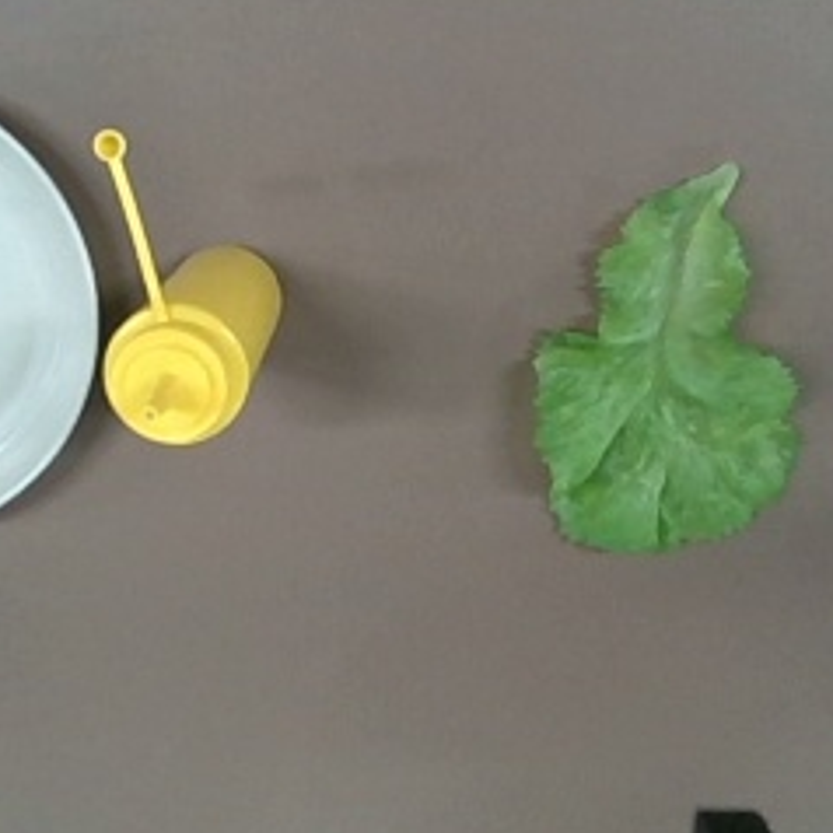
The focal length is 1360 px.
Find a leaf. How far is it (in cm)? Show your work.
Location: (663, 414)
Edges: (618, 242), (700, 542)
Size in the image = sqrt((700 - 618)**2 + (542 - 242)**2) = 311 px
Physical size ~ 13.8 cm
Depth = focal length * physical size / size in the image = 1360 * 13.8 / 311 = 60.3 cm
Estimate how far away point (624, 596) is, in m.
0.611
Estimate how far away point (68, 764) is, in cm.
62.8
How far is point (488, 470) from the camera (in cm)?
59.8
